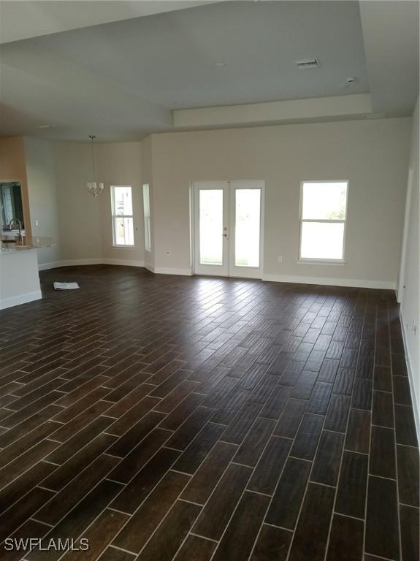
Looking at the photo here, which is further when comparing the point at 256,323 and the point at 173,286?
the point at 173,286

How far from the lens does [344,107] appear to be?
6.39 metres

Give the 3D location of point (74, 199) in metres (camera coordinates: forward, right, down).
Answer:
(9.59, -3.32, -1.97)

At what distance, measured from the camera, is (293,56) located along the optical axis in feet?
15.4

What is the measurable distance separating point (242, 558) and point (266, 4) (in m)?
4.10

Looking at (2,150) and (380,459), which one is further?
(2,150)

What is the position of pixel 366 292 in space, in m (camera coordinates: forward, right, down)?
(6.81, 2.71, 0.21)

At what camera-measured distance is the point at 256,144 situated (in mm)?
7512

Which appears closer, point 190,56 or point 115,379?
point 115,379

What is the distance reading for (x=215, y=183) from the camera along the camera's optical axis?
804cm

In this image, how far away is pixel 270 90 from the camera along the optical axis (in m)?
6.10

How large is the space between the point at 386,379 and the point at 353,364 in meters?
0.36

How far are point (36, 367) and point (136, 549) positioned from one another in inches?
96.6

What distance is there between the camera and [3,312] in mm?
5691

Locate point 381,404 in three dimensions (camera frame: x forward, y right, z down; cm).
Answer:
(310, 136, 98)

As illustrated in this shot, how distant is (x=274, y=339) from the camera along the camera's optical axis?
4555 millimetres

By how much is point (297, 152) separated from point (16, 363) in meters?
5.81

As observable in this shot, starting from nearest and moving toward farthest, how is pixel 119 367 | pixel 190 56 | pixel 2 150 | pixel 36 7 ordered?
1. pixel 36 7
2. pixel 119 367
3. pixel 190 56
4. pixel 2 150

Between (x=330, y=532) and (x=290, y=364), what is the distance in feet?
6.59

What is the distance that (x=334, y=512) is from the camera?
2025 mm

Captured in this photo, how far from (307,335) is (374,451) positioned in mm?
2212

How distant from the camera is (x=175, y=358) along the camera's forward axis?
4016mm

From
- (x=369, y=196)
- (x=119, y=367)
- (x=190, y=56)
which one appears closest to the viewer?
(x=119, y=367)
